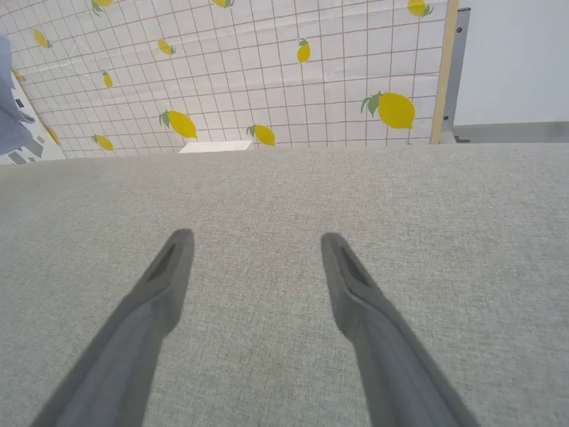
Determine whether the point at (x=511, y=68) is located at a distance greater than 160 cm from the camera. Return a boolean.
False

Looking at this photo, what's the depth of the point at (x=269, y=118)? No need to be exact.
About 85 cm

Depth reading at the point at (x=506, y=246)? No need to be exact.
About 20 cm

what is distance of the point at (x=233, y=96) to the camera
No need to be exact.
About 83 cm

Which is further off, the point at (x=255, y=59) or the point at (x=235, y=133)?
The point at (x=235, y=133)

